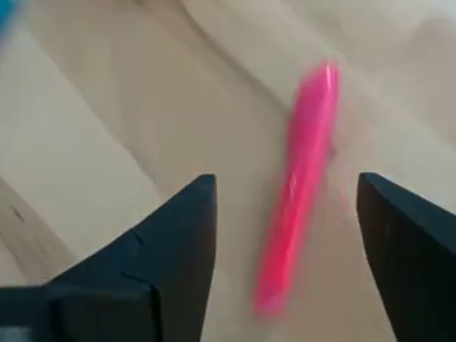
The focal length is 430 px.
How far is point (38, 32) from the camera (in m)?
0.18
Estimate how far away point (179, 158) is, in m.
0.16
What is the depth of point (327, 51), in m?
0.17
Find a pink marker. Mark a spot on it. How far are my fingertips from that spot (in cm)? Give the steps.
Where the fingertips would meet: at (296, 195), depth: about 10.9 cm
Pink marker: at (317, 99), depth: about 15.8 cm
Forward = object depth - fingertip depth = 15.8 - 10.9 = 4.9 cm
Right of the fingertips: about 1.2 cm
Down from the fingertips: about -2.7 cm
Distance = sqrt(forward^2 + right^2 + down^2) = sqrt(4.9^2 + 1.2^2 + (-2.7)^2) = 5.7 cm
